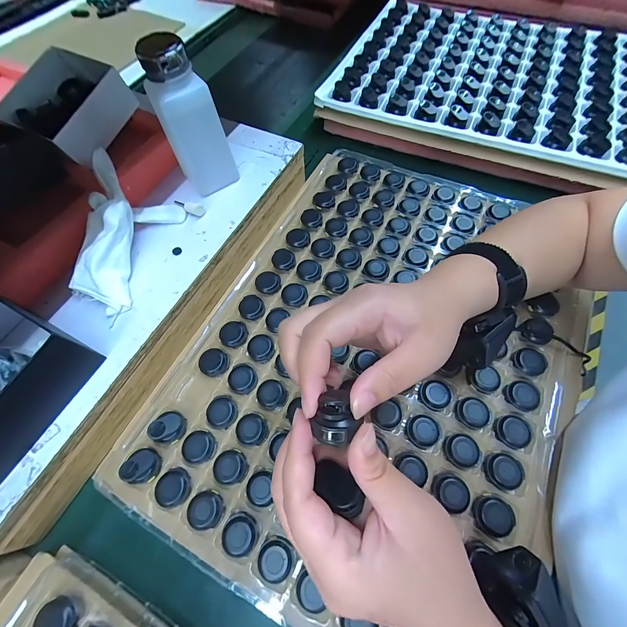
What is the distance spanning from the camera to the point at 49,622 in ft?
0.73

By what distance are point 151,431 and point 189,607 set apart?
146 mm

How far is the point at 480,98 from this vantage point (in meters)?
0.44

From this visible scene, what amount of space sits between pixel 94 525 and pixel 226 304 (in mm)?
241

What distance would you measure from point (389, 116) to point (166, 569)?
0.59 meters

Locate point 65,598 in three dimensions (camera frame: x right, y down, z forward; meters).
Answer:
(-0.188, 0.216, 0.228)

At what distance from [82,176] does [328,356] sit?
1.148 ft

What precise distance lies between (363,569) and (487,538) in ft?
0.59

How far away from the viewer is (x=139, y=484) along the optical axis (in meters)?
0.27

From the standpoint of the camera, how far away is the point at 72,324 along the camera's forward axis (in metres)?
0.29

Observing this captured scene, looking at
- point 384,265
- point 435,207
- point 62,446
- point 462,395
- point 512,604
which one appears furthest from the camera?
point 435,207

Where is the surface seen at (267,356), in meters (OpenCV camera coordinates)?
(-0.050, 0.046, 0.325)

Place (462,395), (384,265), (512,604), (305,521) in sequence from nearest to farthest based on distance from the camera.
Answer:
(305,521)
(512,604)
(462,395)
(384,265)

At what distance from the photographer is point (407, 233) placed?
1.270 ft

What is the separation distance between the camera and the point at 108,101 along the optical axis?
0.34 m

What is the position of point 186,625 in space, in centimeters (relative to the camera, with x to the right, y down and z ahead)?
(-10.2, 25.0, 24.1)

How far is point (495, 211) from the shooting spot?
38.9 cm

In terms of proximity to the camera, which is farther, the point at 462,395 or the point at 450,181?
the point at 450,181

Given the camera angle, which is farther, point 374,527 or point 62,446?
point 62,446

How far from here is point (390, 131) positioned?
0.45 meters

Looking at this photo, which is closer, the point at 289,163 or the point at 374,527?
the point at 374,527

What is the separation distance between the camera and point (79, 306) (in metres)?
0.30

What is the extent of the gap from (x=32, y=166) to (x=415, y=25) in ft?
2.08
